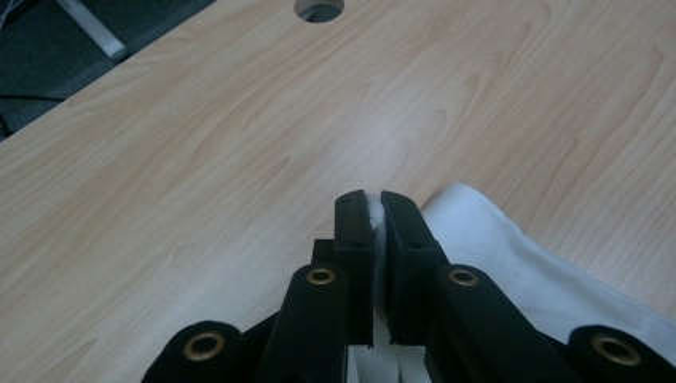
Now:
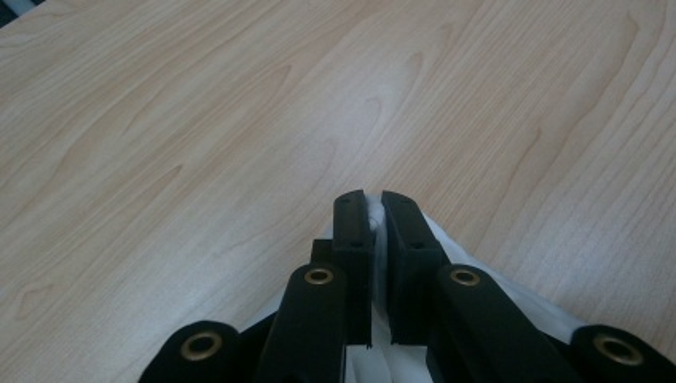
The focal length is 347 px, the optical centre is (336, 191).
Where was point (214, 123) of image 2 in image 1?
[312, 126]
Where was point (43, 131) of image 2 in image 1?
[180, 129]
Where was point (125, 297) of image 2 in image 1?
[251, 255]
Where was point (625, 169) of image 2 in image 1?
[650, 173]
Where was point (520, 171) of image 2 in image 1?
[560, 171]
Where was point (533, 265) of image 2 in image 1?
[571, 244]
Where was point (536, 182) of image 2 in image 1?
[574, 181]
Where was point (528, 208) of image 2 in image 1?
[567, 200]
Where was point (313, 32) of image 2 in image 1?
[387, 56]
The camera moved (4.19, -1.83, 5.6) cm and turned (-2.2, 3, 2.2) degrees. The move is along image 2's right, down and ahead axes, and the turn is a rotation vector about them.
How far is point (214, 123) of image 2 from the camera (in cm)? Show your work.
In image 1: (312, 126)
Lens distortion: small
With the camera's turn undone = (312, 126) rotated by (2.2, -3, -2.2) degrees = (291, 113)
Disparity in x = 291 - 214 = 77 px
Pixels from centre = 291 - 336 = -45 px
Depth = (focal length × move right - pixels from centre × move ahead) / disparity = (347 × 4.19 - (-45) × 5.6) / 77 = (1453.93 - (-252)) / 77 = 1705.93 / 77 = 22.2 cm
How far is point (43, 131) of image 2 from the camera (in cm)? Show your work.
In image 1: (180, 129)
Lens distortion: small
With the camera's turn undone = (180, 129) rotated by (2.2, -3, -2.2) degrees = (154, 120)
Disparity in x = 154 - 43 = 111 px
Pixels from centre = 154 - 336 = -182 px
Depth = (focal length × move right - pixels from centre × move ahead) / disparity = (347 × 4.19 - (-182) × 5.6) / 111 = (1453.93 - (-1019.2)) / 111 = 2473.13 / 111 = 22.3 cm
